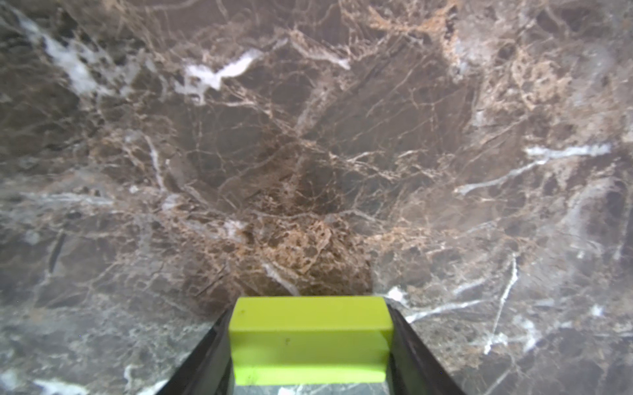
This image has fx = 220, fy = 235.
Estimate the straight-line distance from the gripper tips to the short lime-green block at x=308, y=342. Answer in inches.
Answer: 0.6
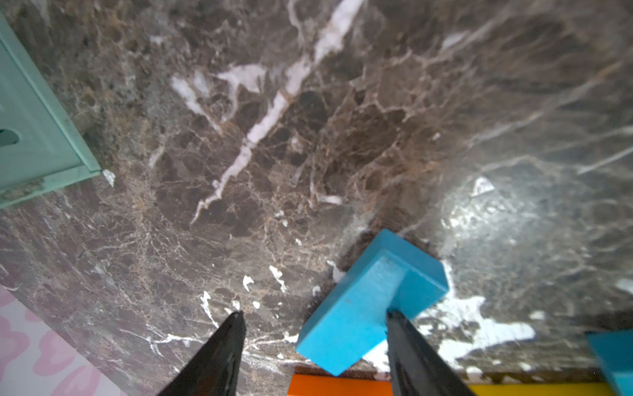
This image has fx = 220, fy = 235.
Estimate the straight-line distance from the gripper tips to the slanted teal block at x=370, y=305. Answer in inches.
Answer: 1.0
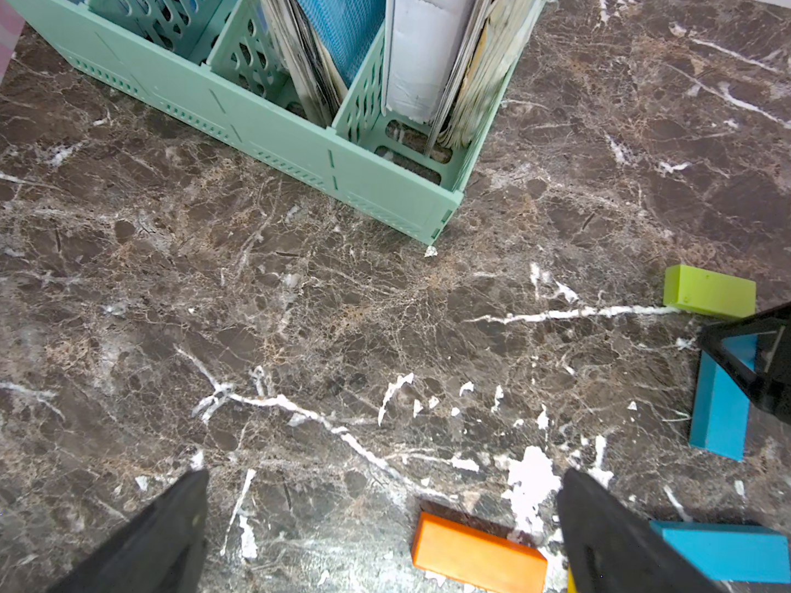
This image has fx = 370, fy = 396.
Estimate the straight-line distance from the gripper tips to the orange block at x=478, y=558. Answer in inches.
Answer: 8.3
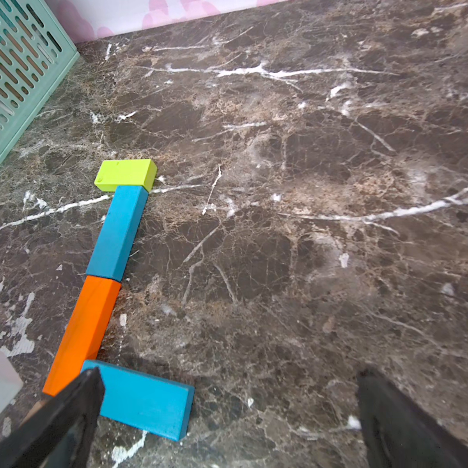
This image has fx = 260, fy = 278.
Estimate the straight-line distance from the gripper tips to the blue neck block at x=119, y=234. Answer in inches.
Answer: 7.5
